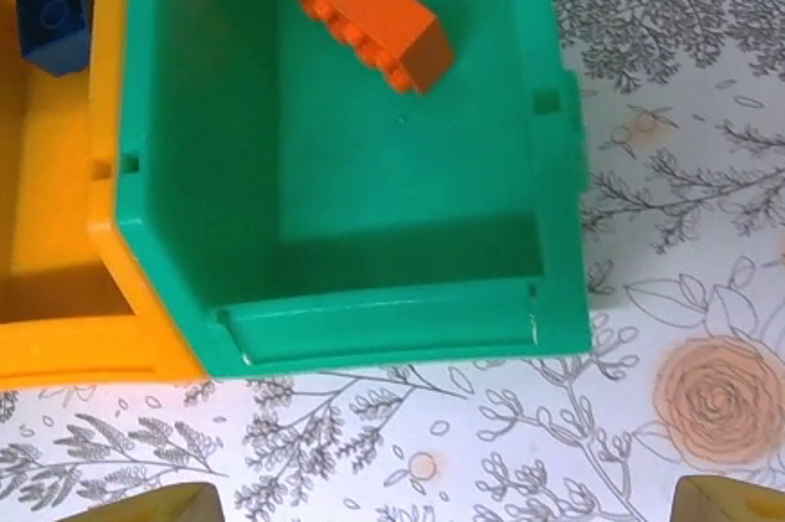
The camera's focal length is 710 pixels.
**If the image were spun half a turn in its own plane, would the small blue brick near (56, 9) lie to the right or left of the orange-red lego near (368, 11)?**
Right.

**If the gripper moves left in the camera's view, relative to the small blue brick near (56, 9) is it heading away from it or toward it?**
Toward it.

